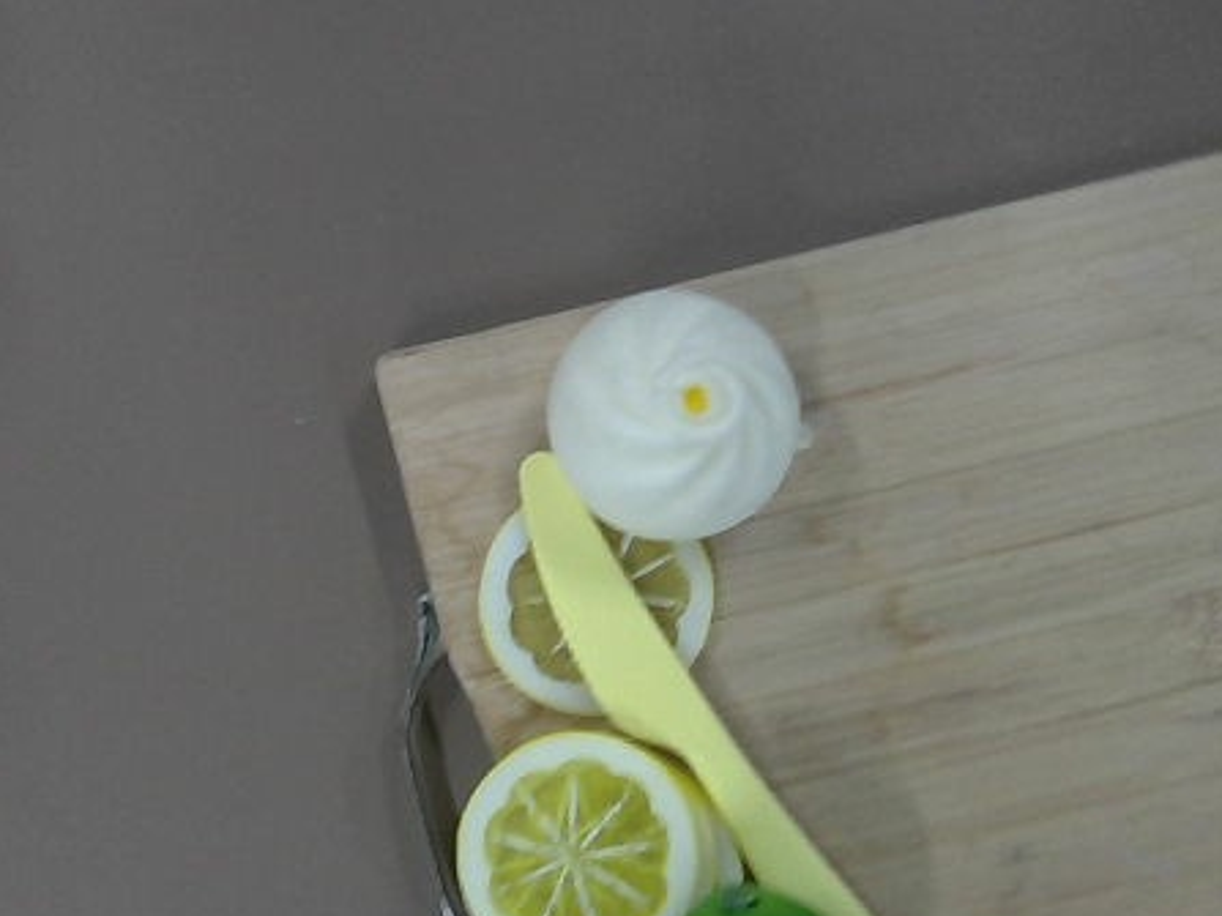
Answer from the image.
- What's the camera depth reading for the white bun at pixel x=676, y=414? Reply in plain English.
- Roughly 283 millimeters from the viewpoint.
- How much is the width of the white bun at pixel x=676, y=414? Reply in plain English.
- Maybe 56 millimeters.
- What's the depth of the yellow knife at pixel x=671, y=709 in this frame? Reply in plain English.
- That's 312 millimeters.
